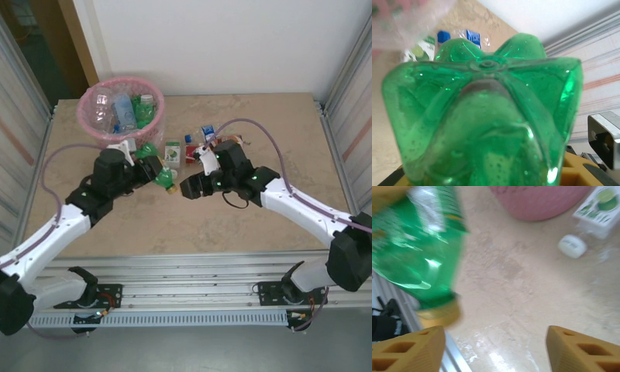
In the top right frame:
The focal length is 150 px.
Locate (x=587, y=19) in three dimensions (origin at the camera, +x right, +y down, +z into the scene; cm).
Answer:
(45.1, -35.4, 72.5)

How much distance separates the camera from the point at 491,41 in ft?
1.805

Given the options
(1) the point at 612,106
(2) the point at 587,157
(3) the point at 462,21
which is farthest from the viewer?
(1) the point at 612,106

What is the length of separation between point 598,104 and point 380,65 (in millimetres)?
762

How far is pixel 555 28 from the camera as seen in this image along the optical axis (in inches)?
30.56

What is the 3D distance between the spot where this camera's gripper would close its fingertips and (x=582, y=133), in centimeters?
71.1

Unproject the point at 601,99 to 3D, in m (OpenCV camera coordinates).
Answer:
(0.461, 0.032, 0.643)

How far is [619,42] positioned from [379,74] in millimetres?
838

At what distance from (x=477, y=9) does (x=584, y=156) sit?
0.552 m

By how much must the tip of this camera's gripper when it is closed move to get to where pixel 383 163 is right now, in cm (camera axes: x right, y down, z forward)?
(-16.8, 7.4, 13.2)

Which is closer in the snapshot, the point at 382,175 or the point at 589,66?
the point at 382,175

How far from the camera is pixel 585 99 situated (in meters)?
0.681

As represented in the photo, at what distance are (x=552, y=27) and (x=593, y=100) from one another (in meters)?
0.407

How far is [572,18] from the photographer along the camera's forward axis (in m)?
0.721

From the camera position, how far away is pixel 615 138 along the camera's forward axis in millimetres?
132

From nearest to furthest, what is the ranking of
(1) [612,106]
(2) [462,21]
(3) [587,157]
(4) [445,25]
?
(3) [587,157] < (4) [445,25] < (2) [462,21] < (1) [612,106]

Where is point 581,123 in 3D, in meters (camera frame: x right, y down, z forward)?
(0.394, 0.142, 0.678)

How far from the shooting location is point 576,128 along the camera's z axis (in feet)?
2.253

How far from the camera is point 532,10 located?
65.3cm

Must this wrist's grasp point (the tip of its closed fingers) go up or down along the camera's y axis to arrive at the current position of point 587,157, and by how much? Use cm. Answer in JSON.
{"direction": "down", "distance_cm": 5.0}

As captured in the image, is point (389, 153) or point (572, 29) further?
point (572, 29)

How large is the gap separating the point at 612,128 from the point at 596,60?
0.670 m

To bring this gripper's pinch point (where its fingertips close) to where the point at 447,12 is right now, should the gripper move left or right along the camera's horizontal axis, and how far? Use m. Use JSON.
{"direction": "left", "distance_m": 0.134}

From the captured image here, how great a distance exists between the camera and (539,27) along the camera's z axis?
76.1cm

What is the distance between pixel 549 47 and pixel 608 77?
323mm

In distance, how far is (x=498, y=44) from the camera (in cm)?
58.3

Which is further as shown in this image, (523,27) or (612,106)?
(523,27)
